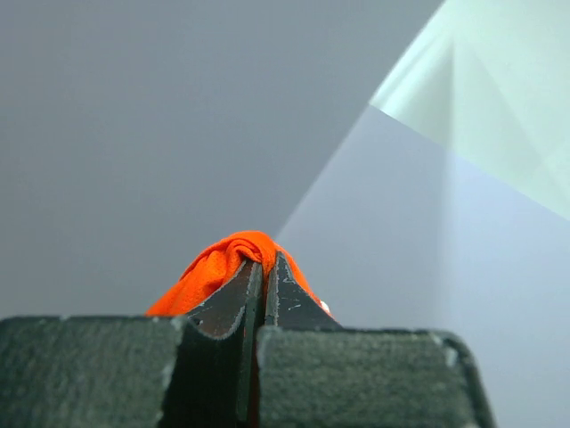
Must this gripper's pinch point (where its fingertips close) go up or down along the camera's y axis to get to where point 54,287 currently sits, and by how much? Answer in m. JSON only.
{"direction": "down", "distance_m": 0.112}

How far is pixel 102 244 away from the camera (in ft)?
2.126

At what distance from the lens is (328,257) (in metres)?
0.941

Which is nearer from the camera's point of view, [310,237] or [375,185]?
[375,185]

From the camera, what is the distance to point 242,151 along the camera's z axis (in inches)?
30.16

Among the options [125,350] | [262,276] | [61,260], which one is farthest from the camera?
[61,260]

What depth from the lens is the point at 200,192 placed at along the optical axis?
0.746m

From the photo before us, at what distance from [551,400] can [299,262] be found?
0.602m

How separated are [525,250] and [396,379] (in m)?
0.799

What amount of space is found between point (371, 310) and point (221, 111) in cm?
57.3

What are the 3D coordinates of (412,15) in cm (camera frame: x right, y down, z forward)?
(33.4, -51.8, 89.2)

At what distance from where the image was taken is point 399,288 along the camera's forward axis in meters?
0.814

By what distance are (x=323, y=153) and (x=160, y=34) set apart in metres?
0.547

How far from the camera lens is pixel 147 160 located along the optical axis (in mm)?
621

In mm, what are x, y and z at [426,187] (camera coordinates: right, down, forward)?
(336, -67, 819)

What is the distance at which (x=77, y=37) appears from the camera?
452 millimetres

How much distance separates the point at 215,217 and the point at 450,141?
574 millimetres

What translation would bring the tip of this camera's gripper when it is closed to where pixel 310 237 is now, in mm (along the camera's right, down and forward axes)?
(81, 42, 832)

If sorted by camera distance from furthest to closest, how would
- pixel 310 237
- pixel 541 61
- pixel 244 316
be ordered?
1. pixel 310 237
2. pixel 541 61
3. pixel 244 316

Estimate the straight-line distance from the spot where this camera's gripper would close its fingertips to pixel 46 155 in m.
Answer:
0.500

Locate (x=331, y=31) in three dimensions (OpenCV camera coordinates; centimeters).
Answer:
(10.4, -40.1, 75.3)

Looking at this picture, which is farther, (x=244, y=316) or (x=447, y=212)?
(x=447, y=212)

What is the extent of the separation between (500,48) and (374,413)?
96.2 centimetres

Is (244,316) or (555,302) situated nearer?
(244,316)

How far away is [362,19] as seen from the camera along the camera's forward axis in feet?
2.603

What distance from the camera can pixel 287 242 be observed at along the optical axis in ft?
3.346

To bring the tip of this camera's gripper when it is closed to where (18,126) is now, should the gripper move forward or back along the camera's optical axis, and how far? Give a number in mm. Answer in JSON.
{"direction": "forward", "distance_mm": 308}
